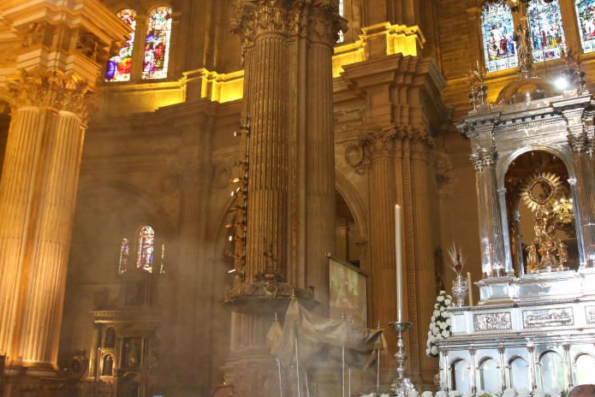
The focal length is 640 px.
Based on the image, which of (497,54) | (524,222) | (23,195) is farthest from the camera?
(497,54)

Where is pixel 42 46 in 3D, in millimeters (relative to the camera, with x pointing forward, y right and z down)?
(18293, -7110, -4246)

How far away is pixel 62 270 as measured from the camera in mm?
17068

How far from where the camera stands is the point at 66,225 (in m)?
17.4

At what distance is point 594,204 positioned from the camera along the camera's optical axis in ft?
33.0

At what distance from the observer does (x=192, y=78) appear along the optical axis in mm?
22921

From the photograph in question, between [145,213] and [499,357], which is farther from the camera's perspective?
[145,213]

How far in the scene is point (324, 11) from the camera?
10.2 m

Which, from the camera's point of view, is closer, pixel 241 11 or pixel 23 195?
pixel 241 11

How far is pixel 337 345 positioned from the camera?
26.3 feet

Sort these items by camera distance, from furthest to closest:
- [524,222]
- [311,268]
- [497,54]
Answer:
[497,54] → [524,222] → [311,268]

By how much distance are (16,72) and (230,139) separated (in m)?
6.77

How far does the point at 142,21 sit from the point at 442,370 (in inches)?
795

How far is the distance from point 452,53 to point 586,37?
445 centimetres

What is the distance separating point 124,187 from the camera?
23.4 metres

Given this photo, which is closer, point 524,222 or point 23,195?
point 524,222

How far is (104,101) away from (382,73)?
37.0ft

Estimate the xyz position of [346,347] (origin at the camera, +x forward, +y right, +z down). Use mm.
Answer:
(8210, 636, 1939)

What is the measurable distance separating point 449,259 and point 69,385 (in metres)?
11.2

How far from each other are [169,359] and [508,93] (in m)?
13.4

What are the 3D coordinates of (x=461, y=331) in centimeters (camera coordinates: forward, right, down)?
(976, 256, 208)

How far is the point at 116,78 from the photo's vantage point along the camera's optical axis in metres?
25.1

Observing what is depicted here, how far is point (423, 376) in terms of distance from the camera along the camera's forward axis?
16505 mm
